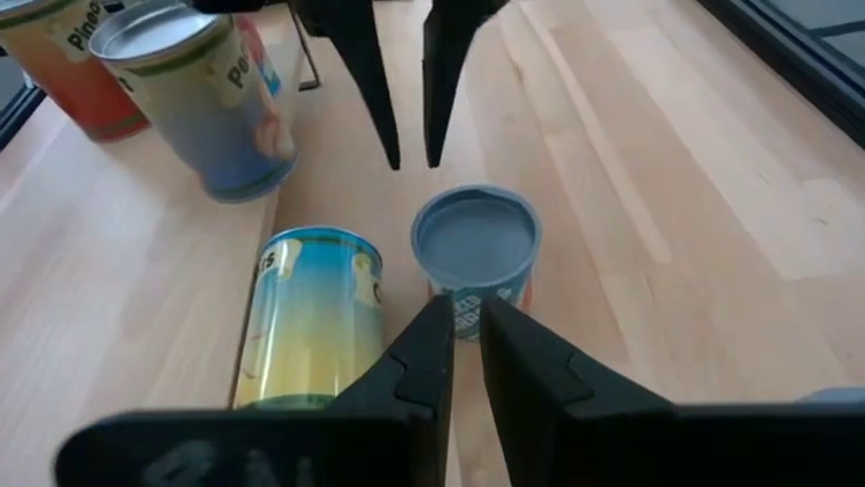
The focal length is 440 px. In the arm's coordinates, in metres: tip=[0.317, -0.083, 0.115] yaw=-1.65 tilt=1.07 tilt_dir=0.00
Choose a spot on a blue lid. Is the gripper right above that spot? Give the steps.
Blue lid: pixel (476, 229)
Going straight down, the gripper lands at: (495, 456)
Offset right in the picture: about 0.000 m
Offset up in the picture: about 0.096 m
Picture right, in the arm's axes = (cos(yaw), sin(yaw)) = (cos(-1.65), sin(-1.65)) = (-0.079, -0.997)
Picture up, in the arm's axes = (-sin(yaw), cos(yaw)) = (0.997, -0.079)
Move = offset right * picture right + offset up * picture up = 0.000 * (-0.079, -0.997) + 0.096 * (0.997, -0.079) = (0.096, -0.008) m
New position = tip + move = (0.317, -0.083) + (0.096, -0.008) = (0.413, -0.091) m
Distance to move = sqrt(0.096^2 + (-0.008)^2) = 0.096 m
Lined up (within 0.02 m)? 0.096 >= 0.02, so no
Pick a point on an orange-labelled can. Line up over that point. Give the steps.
Orange-labelled can: pixel (46, 26)
Going straight down, the gripper lands at: (495, 456)
Offset right in the picture: about -0.256 m
Offset up in the picture: about 0.222 m
Picture right, in the arm's axes = (cos(yaw), sin(yaw)) = (cos(-1.65), sin(-1.65)) = (-0.079, -0.997)
Picture up, in the arm's axes = (-sin(yaw), cos(yaw)) = (0.997, -0.079)
Move = offset right * picture right + offset up * picture up = -0.256 * (-0.079, -0.997) + 0.222 * (0.997, -0.079) = (0.242, 0.238) m
New position = tip + move = (0.317, -0.083) + (0.242, 0.238) = (0.559, 0.155) m
Distance to move = sqrt(0.242^2 + 0.238^2) = 0.339 m
Already lined up (within 0.02 m)? 0.339 >= 0.02, so no
